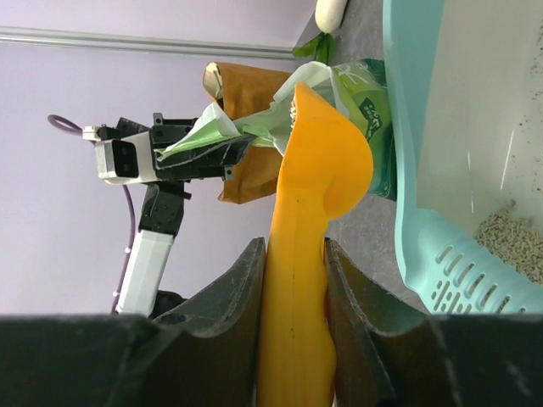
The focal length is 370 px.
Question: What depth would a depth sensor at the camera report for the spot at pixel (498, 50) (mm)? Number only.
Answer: 315

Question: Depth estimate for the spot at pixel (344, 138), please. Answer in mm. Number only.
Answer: 176

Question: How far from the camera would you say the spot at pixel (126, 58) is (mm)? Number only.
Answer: 1053

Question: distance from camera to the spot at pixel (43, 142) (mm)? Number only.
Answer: 1003

